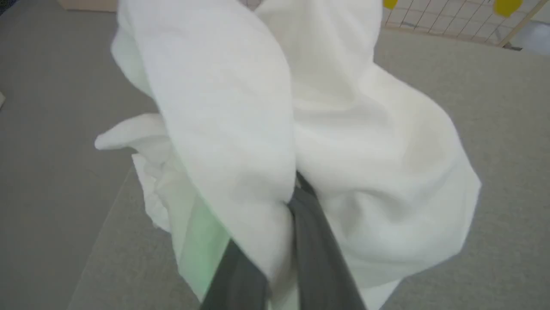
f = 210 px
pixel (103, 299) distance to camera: 15.2 cm
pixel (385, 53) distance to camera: 23.9 cm
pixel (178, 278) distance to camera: 15.3 cm
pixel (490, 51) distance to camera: 23.6 cm
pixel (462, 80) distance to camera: 21.3 cm
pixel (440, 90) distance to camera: 20.8 cm
